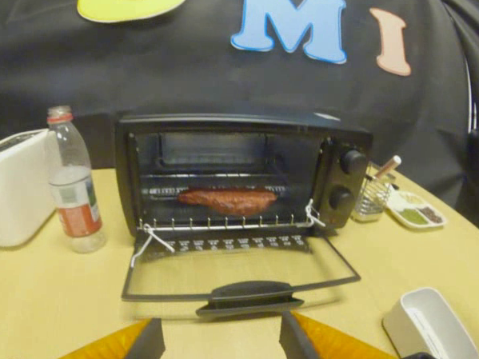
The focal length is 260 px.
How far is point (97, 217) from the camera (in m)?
0.360
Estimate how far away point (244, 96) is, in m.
0.629
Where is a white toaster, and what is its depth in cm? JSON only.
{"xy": [1, 177], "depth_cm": 28.7}
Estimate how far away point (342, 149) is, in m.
0.314
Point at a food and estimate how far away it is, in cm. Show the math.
Pixel: (232, 201)
Opposite edges: (182, 202), (272, 202)
Apparent size = 272 − 182 = 90 px
Actual size ≈ 12.7 cm
Depth = focal length × actual size / apparent size = 260 × 12.7 / 90 = 36.7 cm
